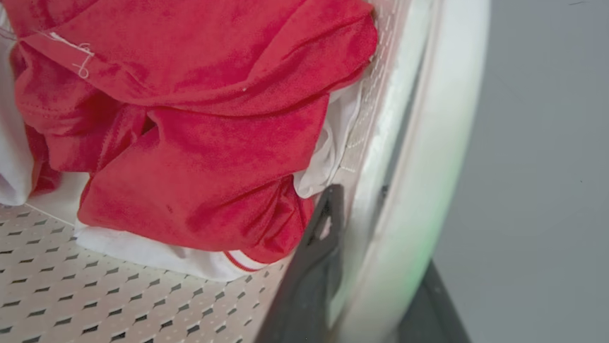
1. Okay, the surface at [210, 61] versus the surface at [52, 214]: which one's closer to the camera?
surface at [210, 61]
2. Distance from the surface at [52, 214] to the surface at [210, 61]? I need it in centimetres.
14.9
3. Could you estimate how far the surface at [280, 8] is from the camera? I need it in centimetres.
19.9
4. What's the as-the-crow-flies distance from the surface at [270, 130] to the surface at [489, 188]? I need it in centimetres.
23.1
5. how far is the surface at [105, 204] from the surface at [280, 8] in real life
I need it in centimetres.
15.0
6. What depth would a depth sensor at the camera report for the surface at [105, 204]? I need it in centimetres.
21.5
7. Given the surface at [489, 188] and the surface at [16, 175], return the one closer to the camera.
surface at [16, 175]
